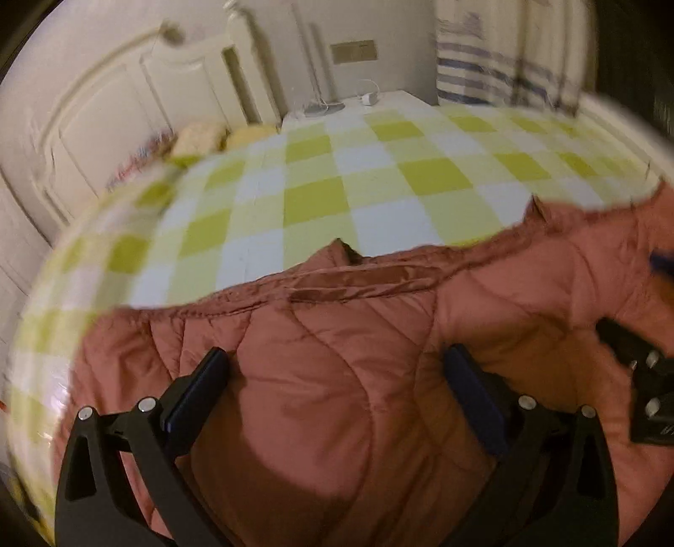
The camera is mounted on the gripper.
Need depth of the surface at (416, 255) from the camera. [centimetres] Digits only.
14.9
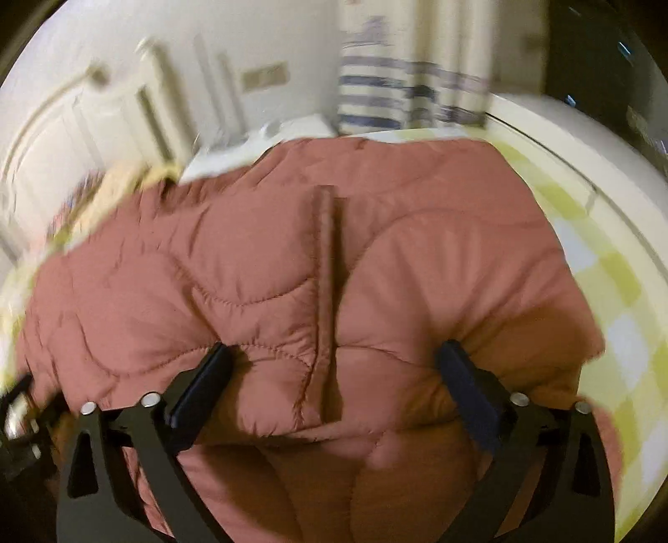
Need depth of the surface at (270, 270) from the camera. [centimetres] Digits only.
11.2
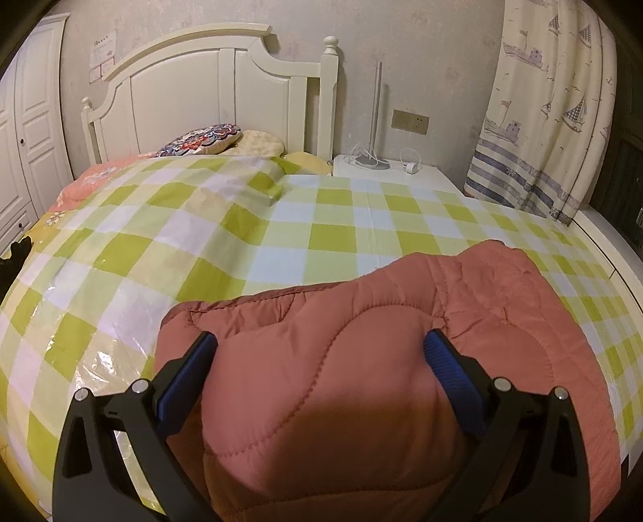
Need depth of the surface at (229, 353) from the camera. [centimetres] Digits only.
10.1
